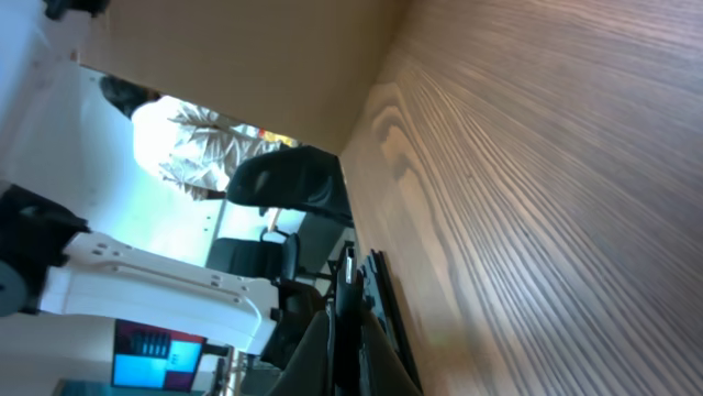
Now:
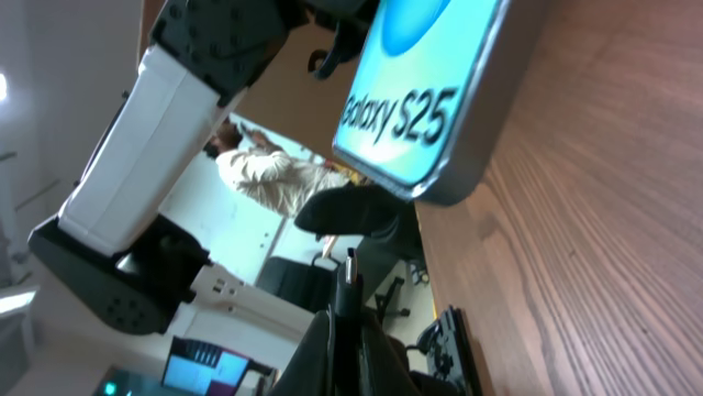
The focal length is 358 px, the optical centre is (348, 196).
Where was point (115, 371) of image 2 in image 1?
[66, 384]
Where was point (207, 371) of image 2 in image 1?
[159, 363]
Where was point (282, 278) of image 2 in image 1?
[232, 257]
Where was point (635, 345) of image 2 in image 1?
[520, 249]
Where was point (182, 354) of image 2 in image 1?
[128, 351]
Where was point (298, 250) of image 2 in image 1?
[244, 228]
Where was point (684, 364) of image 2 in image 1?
[555, 256]
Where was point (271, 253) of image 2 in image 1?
[217, 235]
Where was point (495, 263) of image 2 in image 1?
[408, 200]
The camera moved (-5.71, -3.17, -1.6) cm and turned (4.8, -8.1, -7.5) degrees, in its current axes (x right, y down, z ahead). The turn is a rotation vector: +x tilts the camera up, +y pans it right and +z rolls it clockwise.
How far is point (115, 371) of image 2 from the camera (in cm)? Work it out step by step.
Match in image 1: (66, 384)
Lens distortion: small
With the camera's turn undone = (66, 384) rotated by (-4.8, 8.1, 7.5) degrees = (109, 369)
Shift in x = 109 - 115 = -6 px, too small to triangulate
Depth by eye ~ 335.5 cm
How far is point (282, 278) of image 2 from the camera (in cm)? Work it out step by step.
Match in image 1: (232, 257)
Lens distortion: small
With the camera's turn undone = (232, 257) rotated by (-4.8, 8.1, 7.5) degrees = (276, 273)
Shift in x = 276 - 282 = -6 px, too small to triangulate
Depth by eye ~ 267.1 cm
